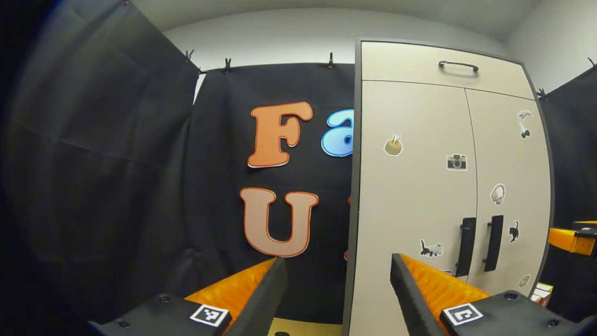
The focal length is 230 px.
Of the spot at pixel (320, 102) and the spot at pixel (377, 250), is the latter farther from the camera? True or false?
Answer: false
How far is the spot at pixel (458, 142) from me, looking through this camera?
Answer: roughly 38.7 centimetres
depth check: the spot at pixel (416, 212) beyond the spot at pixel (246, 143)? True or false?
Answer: false
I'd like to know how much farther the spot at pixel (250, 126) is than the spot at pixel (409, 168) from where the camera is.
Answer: roughly 57.8 centimetres
